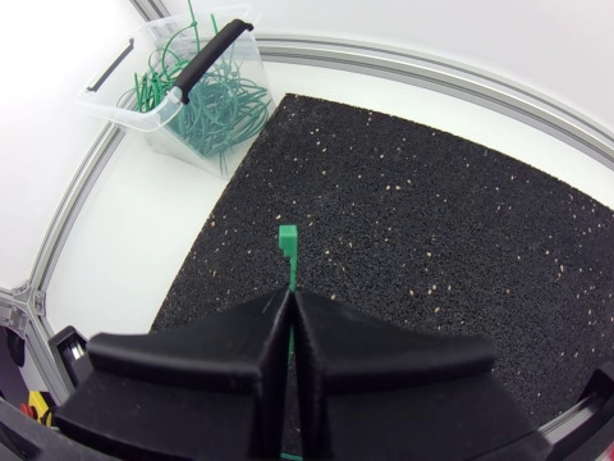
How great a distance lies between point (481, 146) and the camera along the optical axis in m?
0.304

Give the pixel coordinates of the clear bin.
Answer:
(155,122)

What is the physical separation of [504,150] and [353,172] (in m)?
0.210

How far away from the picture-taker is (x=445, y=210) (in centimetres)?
29.3

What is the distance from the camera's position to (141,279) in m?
0.375

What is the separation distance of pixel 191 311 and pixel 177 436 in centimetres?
33.3

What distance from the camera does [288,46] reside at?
417 mm

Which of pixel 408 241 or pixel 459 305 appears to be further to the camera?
pixel 408 241

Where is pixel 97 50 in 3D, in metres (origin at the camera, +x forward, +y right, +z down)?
(0.391, -0.425, -0.363)

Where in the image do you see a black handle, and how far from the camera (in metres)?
[211, 53], 0.232 metres

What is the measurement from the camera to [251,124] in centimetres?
38.0

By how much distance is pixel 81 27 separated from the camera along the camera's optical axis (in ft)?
1.079

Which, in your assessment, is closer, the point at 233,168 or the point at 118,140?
the point at 233,168

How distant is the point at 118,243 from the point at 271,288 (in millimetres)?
295

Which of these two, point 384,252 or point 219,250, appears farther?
point 219,250

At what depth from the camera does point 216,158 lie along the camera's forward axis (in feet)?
1.167

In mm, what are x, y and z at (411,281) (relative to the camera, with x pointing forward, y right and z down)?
(280, 106, 52)

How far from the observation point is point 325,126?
369mm

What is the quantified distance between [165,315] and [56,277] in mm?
359
